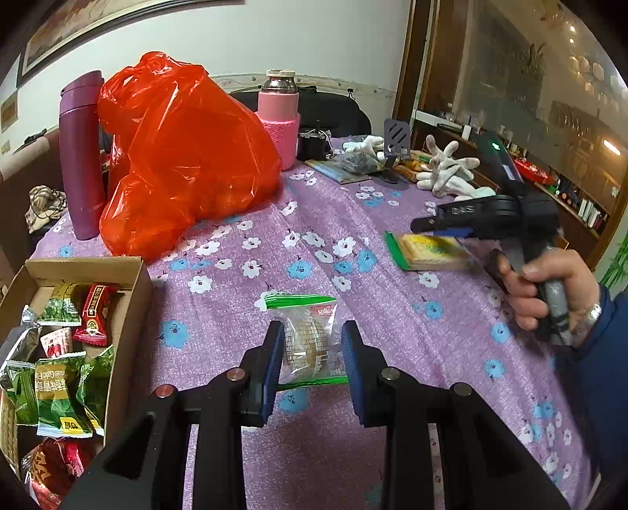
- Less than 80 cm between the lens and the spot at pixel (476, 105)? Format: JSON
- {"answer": false}
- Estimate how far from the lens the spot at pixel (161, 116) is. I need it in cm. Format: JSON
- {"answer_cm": 16.1}
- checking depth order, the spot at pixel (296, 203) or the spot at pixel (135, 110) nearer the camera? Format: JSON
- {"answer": "spot at pixel (135, 110)"}
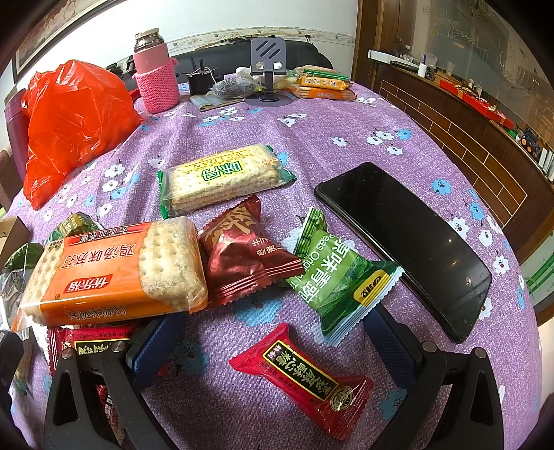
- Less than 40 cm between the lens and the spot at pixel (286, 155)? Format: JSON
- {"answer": true}
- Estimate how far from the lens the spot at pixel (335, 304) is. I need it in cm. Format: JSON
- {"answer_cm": 9.2}
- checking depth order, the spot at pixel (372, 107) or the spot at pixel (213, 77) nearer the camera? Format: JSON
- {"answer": "spot at pixel (372, 107)"}
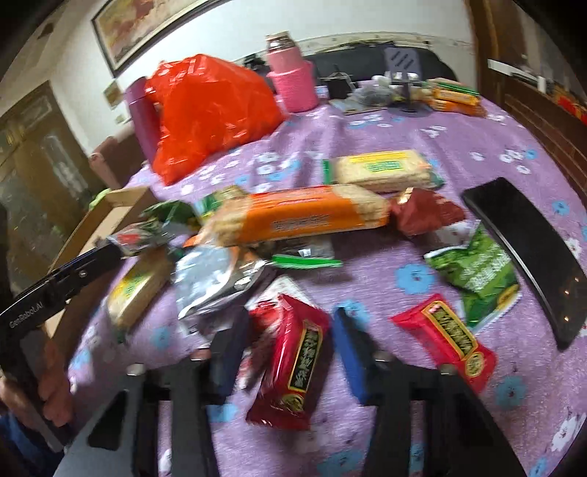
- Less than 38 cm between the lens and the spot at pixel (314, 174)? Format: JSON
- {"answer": true}
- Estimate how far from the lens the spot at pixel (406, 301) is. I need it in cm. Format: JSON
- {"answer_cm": 12.2}
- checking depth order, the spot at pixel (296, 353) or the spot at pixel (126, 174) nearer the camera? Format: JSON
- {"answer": "spot at pixel (296, 353)"}
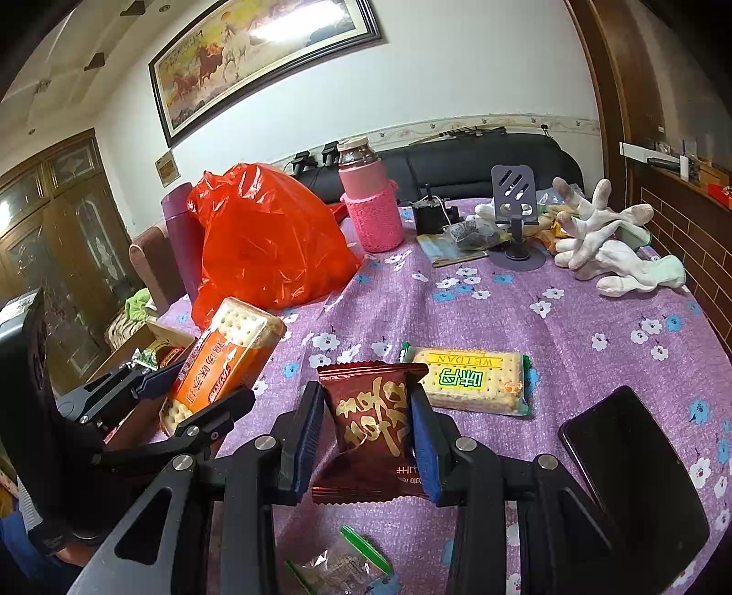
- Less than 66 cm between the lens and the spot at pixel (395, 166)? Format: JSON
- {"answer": false}
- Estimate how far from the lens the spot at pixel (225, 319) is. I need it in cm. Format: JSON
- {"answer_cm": 17.7}
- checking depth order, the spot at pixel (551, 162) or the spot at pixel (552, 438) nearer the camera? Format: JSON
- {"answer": "spot at pixel (552, 438)"}
